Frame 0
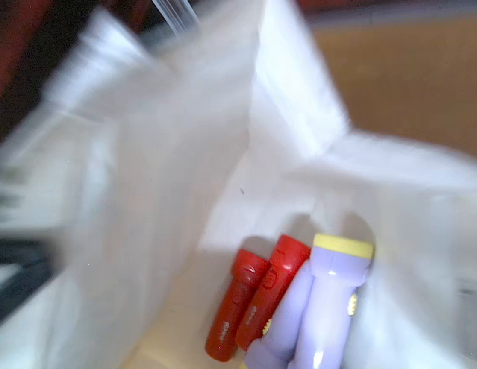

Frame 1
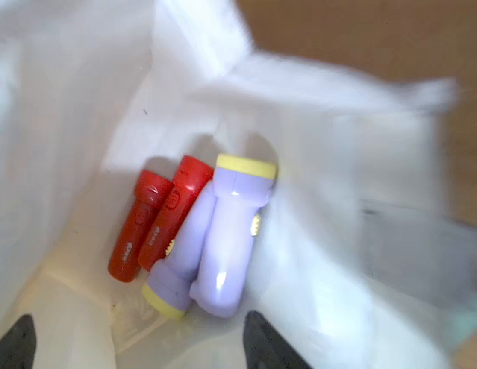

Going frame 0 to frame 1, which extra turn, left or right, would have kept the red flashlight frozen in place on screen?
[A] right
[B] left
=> [B]
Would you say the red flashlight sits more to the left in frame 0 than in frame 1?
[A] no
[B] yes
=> [A]
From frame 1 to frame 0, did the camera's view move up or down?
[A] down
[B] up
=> [B]
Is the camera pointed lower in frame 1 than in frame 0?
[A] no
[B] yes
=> [B]
